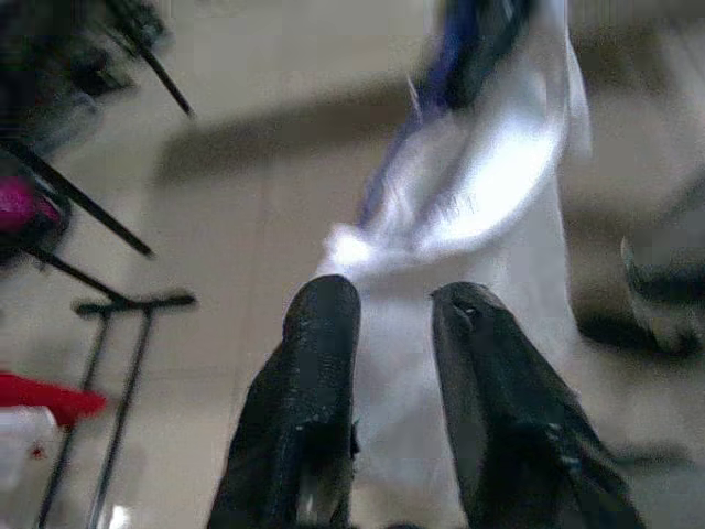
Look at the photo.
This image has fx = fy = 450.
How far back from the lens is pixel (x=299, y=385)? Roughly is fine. 0.06 metres
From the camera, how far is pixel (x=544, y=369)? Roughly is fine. 0.07 metres
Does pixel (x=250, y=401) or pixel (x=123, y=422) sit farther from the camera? pixel (x=123, y=422)
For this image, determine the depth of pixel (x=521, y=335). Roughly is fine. 0.07 metres
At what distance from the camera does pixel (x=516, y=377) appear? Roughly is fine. 0.06 metres
